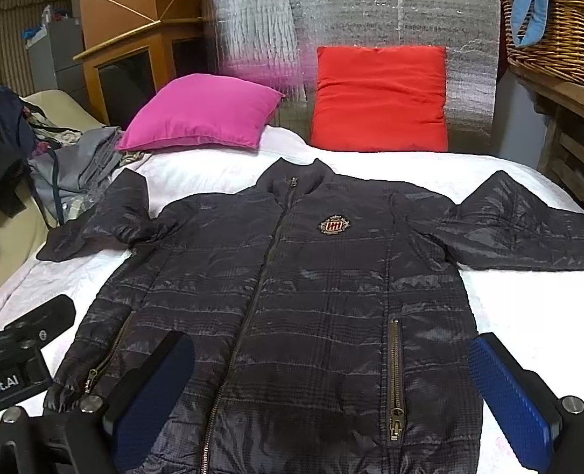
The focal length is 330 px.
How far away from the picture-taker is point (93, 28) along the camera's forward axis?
0.872 m

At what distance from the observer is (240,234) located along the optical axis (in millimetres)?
543

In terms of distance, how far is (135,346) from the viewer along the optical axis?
36.4cm

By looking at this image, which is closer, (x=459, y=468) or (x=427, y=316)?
(x=459, y=468)

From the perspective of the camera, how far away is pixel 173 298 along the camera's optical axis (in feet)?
1.410

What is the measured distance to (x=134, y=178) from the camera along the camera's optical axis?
588 millimetres

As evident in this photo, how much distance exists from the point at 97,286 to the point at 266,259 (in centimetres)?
30.9

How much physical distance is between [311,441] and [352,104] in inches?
34.10

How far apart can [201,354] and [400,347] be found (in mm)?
216

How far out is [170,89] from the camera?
836 millimetres

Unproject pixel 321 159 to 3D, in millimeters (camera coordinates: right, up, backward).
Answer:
(71, 191, -796)

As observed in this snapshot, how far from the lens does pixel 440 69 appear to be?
83.9cm

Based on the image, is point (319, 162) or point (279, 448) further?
point (319, 162)

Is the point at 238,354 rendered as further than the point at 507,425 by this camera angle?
Yes

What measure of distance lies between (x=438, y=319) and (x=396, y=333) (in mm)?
49

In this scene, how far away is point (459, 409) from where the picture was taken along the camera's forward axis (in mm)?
234

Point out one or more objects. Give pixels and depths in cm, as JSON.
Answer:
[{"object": "white bed cover", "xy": [565, 330], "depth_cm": 29.3}, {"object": "wicker basket", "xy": [565, 34], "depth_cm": 41.3}, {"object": "dark quilted jacket", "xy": [291, 319], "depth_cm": 36.6}]

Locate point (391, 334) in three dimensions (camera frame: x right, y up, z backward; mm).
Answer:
(105, -105, -332)
